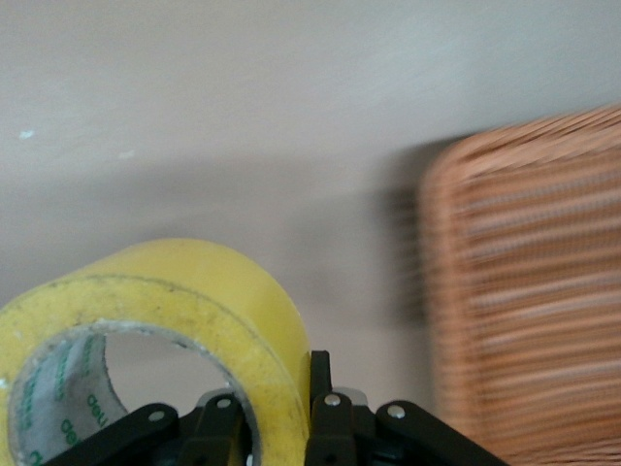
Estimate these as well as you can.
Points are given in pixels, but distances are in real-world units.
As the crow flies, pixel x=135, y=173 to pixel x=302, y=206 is 120 millimeters.
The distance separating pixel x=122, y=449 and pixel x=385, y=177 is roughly 223 millimeters.
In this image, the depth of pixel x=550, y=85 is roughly 258 millimeters.
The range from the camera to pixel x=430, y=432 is 99 millimeters.
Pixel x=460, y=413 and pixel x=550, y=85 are 232 millimeters apart.
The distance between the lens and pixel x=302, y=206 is 274 millimeters.
